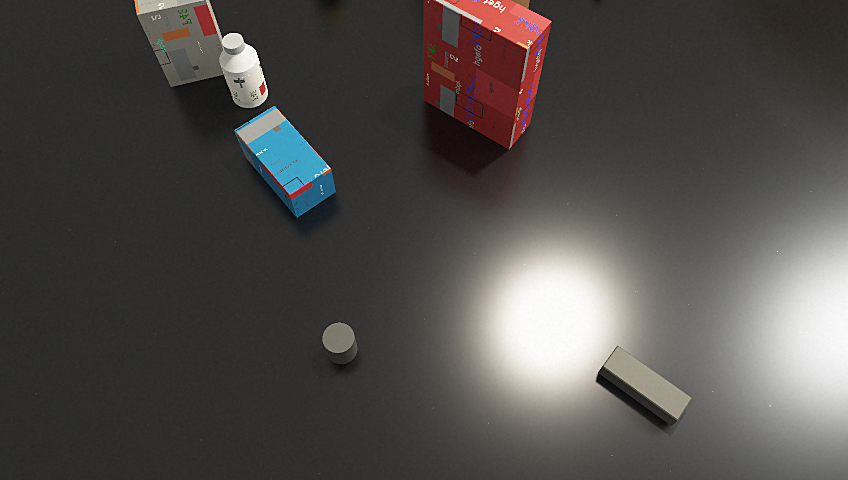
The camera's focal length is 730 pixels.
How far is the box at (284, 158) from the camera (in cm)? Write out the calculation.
Physical span: about 15.2 cm
Edges: (252, 120), (320, 201)
Span in pixels = sqrt((320 - 252)^2 + (201 - 120)^2) = 106 px
Distance from the camera = focal length * physical span / span in pixels = 730 * 15.2 / 106 = 104.7 cm
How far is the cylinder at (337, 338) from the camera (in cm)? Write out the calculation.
Physical span: about 5.3 cm
Edges: (334, 323), (344, 363)
Span in pixels = sqrt((344 - 334)^2 + (363 - 323)^2) = 41 px
Distance from the camera = focal length * physical span / span in pixels = 730 * 5.3 / 41 = 94.4 cm
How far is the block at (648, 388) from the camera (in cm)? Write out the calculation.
Physical span: about 10.7 cm
Edges: (607, 359), (682, 412)
Span in pixels = sqrt((682 - 607)^2 + (412 - 359)^2) = 92 px
Distance from the camera = focal length * physical span / span in pixels = 730 * 10.7 / 92 = 84.9 cm
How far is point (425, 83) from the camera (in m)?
1.10
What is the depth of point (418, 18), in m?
1.22
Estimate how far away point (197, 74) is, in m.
1.15
